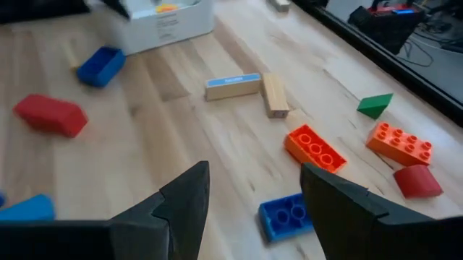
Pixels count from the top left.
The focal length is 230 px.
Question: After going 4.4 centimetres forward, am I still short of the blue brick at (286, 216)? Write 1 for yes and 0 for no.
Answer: 1

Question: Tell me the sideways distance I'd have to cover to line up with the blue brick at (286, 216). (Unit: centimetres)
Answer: right 3.5 centimetres

